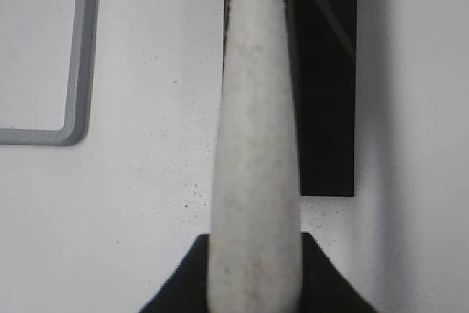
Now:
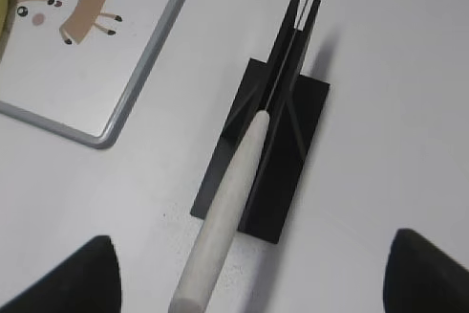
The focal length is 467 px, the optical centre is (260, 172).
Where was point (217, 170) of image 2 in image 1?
hidden
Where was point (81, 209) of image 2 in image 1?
[76, 232]
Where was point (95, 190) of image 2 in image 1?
[83, 201]
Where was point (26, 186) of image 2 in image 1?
out of view
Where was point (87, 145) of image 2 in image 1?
[49, 145]
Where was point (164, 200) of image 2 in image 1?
[177, 186]
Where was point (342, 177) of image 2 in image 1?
[421, 66]
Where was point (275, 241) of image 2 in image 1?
[349, 195]
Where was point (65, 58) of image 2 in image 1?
out of view
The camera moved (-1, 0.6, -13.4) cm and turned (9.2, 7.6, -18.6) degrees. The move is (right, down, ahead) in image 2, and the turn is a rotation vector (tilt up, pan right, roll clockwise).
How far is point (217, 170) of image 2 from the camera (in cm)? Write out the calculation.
Match in image 1: hidden, so can't triangulate
Depth by eye ≈ 40.4 cm
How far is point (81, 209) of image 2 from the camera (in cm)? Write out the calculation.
Match in image 1: (76, 232)
Lens distortion: small
Corrected for the turn = (76, 232) rotated by (-9.2, -7.6, 18.6) degrees = (-28, 237)
Disparity in x = -28 - 81 = -109 px
Pixels from centre = -28 - 260 = -288 px
Depth = (focal length × move right - pixels from centre × move ahead) / disparity = (467 × (-1) - (-288) × (-13.4)) / (-109) = (-467 - 3859.2) / (-109) = -4326.2 / (-109) = 39.7 cm
